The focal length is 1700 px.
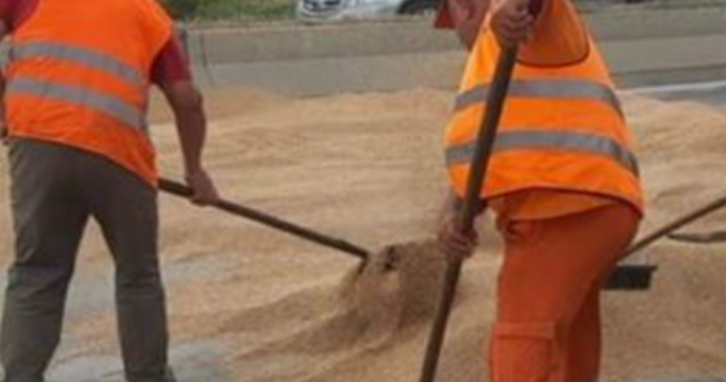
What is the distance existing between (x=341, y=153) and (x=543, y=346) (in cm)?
596

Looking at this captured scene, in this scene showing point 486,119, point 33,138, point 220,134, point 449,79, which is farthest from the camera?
point 449,79

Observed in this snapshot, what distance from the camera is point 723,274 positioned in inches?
254

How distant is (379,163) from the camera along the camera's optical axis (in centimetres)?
966

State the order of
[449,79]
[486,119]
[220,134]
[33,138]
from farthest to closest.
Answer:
1. [449,79]
2. [220,134]
3. [33,138]
4. [486,119]

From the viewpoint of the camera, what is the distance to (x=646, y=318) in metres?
5.91

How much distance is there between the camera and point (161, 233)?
7.69 metres

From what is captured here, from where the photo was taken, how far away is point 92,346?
6.20 meters

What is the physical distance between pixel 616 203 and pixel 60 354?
263cm

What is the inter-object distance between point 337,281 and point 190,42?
7.48m

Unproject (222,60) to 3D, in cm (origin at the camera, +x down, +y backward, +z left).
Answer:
(-106, -1394, 113)

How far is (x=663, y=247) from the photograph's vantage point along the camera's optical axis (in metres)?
6.59

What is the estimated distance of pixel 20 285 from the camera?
5346mm

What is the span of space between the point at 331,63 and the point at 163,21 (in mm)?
9078

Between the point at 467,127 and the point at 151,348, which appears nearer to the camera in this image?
the point at 467,127

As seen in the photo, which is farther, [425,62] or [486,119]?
[425,62]

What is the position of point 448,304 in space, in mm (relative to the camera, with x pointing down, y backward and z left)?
(294, -4411, -220)

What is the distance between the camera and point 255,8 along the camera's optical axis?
17.4 meters

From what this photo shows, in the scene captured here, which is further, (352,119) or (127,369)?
(352,119)

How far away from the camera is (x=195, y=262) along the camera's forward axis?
734cm

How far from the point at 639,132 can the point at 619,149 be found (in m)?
6.54

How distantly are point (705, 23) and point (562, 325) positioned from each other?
13389 mm

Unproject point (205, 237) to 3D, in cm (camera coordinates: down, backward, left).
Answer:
(21, -765, 70)
